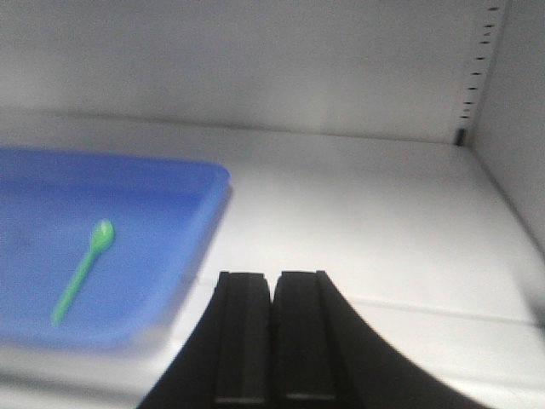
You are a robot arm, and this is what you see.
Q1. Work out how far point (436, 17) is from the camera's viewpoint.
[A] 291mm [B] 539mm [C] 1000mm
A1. B

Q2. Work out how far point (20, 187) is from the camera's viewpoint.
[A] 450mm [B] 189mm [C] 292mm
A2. A

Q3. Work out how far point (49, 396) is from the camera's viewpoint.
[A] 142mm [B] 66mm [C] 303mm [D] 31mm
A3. C

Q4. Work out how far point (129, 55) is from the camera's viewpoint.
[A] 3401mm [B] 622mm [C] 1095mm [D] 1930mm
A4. B

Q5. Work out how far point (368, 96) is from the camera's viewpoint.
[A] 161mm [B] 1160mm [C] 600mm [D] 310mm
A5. C

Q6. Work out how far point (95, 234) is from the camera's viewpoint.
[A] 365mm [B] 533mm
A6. A

